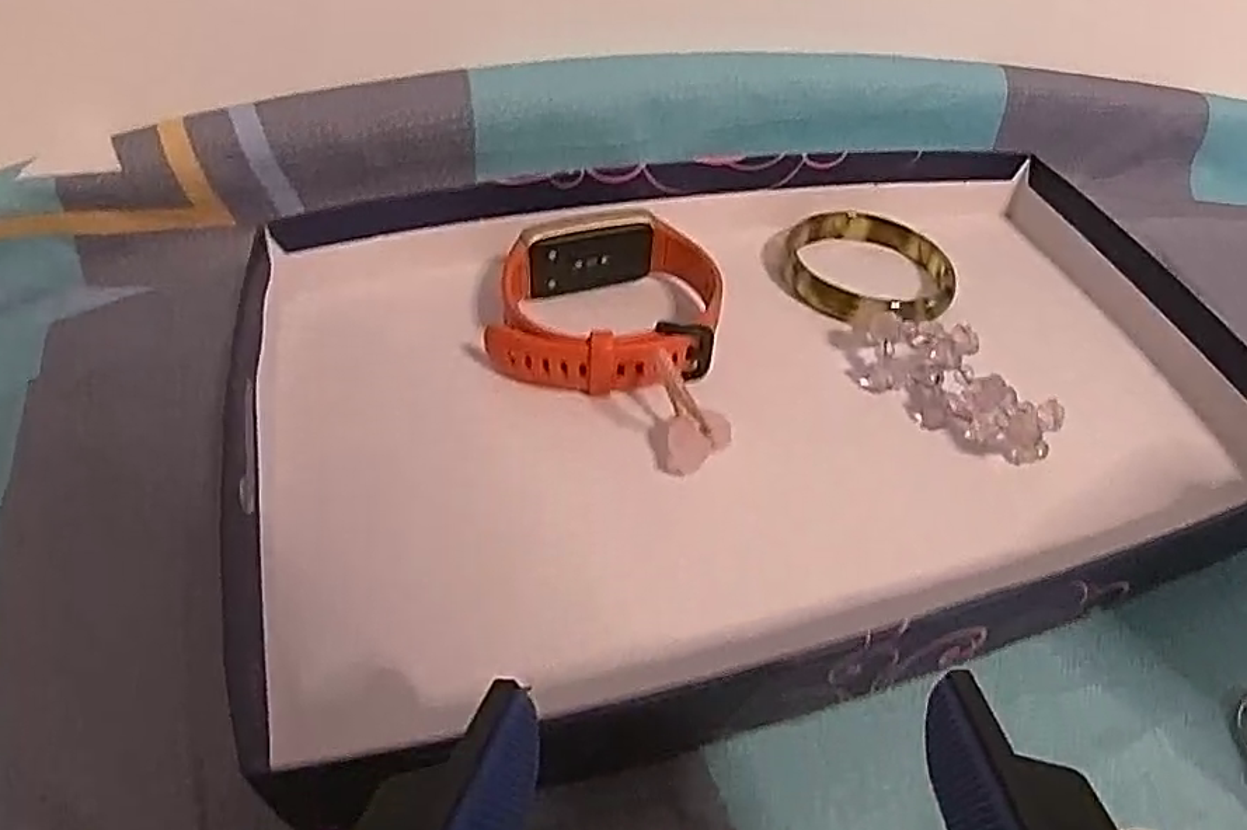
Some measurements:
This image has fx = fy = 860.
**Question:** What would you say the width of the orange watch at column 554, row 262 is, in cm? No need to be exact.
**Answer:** 7 centimeters.

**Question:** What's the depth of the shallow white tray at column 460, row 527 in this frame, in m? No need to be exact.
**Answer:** 0.20 meters.

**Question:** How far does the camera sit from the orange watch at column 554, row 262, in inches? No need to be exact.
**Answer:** 10 inches.

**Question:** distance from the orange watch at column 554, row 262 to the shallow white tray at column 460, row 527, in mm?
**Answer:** 96 millimeters.

